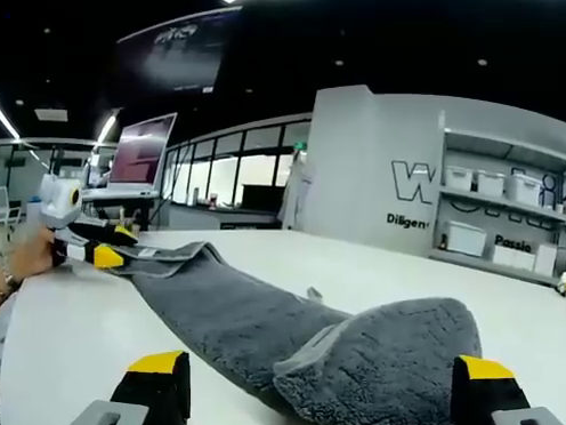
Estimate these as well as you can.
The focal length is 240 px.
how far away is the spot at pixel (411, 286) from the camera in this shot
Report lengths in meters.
The estimated depth of the spot at pixel (411, 286) from the camera is 0.44 m.
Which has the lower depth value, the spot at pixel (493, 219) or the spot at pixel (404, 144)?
Between the spot at pixel (493, 219) and the spot at pixel (404, 144), the one more in the foreground is the spot at pixel (493, 219).
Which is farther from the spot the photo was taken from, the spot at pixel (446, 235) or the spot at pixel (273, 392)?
Out of the spot at pixel (446, 235) and the spot at pixel (273, 392), the one further from the camera is the spot at pixel (446, 235).
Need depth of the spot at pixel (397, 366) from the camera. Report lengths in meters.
The spot at pixel (397, 366) has a depth from the camera of 0.12 m.
